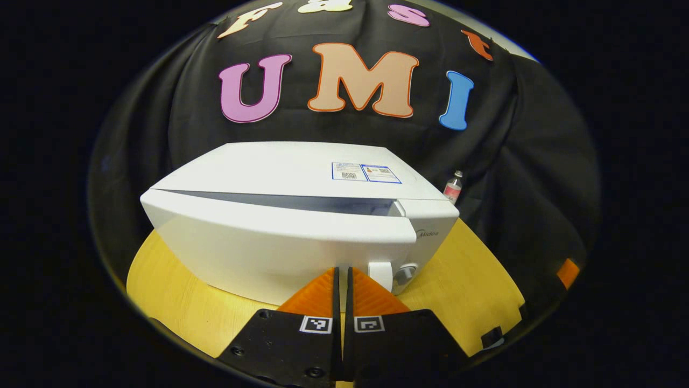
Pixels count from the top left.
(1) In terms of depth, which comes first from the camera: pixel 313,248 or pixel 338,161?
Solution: pixel 313,248
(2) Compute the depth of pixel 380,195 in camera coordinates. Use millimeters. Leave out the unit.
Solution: 162
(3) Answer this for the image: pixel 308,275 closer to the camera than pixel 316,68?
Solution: yes
